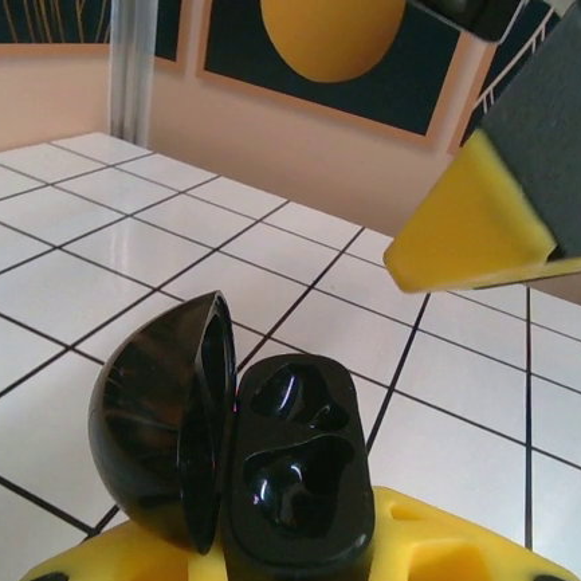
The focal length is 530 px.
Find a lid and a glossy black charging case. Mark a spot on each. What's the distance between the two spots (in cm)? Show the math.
Lid: at (161, 408), depth ≈ 6.5 cm
Glossy black charging case: at (185, 448), depth ≈ 6.3 cm
Gap across the image ≈ 0.6 cm
Depth gap = 6.5 - 6.3 = 0.2 cm
Distance = sqrt(gap across the image^2 + depth gap^2) = sqrt(0.6^2 + 0.2^2) = 0.6 cm
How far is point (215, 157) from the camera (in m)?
0.751
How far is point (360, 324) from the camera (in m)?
0.452
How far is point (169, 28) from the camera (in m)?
0.701
